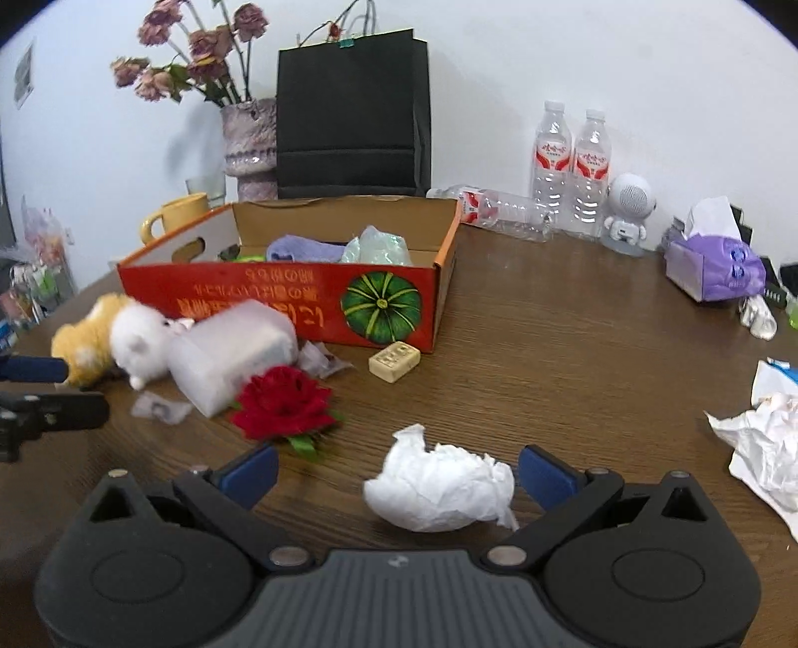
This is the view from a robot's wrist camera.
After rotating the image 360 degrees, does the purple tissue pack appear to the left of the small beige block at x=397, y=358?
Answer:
No
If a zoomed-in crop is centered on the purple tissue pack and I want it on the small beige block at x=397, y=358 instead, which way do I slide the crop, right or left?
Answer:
Left
